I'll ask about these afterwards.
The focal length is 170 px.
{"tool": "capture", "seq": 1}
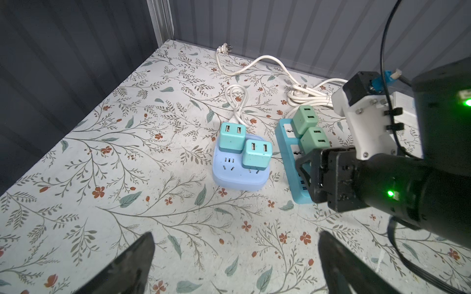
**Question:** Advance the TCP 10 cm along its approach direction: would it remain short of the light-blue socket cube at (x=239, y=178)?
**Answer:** Yes.

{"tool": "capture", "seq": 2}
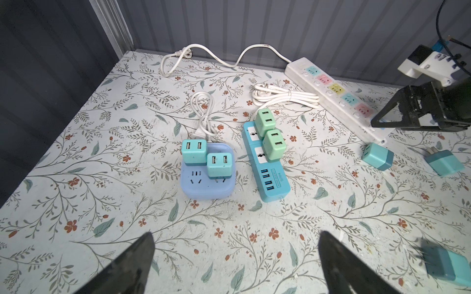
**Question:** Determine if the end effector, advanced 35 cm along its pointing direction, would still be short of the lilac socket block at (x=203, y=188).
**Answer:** No.

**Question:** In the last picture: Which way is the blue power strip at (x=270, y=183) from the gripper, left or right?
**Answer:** Right!

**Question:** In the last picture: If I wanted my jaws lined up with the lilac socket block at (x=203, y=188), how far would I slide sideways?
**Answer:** Roughly 5.2 cm left for the lilac socket block at (x=203, y=188).

